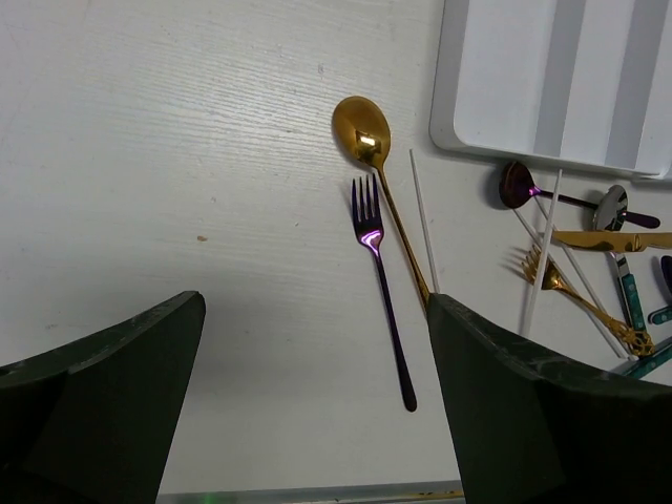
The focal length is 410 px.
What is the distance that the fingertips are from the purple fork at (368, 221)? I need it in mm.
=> About 190 millimeters.
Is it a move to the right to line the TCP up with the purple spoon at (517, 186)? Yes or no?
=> Yes
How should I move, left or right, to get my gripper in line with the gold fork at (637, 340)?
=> I'm going with right.
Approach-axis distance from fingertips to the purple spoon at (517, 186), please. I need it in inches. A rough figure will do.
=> 7 inches from the fingertips.
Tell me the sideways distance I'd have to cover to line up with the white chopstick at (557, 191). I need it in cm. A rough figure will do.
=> Probably 21 centimeters to the right.
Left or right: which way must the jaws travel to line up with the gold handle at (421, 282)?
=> Looks like right.
